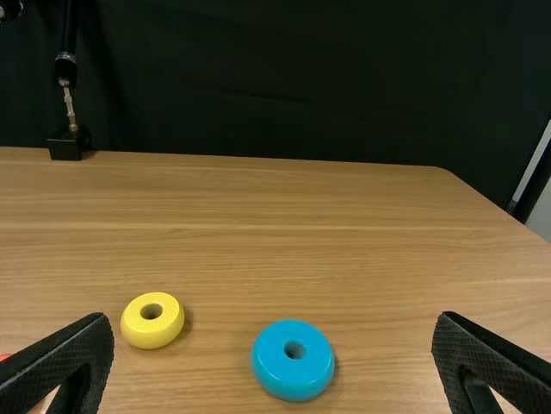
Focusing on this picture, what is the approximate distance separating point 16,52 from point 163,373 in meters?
0.613

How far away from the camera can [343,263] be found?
1.243 feet

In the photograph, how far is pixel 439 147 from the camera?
0.732 m

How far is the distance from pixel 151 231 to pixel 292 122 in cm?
39.5

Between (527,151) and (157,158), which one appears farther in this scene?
(527,151)

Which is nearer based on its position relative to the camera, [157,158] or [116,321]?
[116,321]

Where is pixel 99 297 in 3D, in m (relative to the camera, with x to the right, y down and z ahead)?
(-0.155, 0.081, 0.302)

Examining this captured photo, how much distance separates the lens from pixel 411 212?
503 millimetres

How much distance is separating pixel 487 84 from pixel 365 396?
0.694 metres

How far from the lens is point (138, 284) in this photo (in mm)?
321

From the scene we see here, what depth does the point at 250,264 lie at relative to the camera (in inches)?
14.27

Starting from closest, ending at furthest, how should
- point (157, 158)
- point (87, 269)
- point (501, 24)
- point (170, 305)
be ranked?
point (170, 305), point (87, 269), point (157, 158), point (501, 24)

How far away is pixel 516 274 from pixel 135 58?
2.206ft

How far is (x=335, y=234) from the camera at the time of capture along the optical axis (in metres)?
0.430

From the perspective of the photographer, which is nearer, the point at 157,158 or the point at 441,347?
the point at 441,347

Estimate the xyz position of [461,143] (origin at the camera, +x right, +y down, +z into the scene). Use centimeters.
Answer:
(42.2, -14.4, 73.3)

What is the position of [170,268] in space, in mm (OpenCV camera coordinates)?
(-103, 62, 343)

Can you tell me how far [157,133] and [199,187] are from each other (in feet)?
0.764

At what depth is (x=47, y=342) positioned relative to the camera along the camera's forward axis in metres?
0.073

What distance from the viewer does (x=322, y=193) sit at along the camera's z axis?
0.526 m

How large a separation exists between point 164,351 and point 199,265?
106 millimetres

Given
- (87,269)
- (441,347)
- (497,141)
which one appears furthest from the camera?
(497,141)

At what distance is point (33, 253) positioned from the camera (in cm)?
34.3
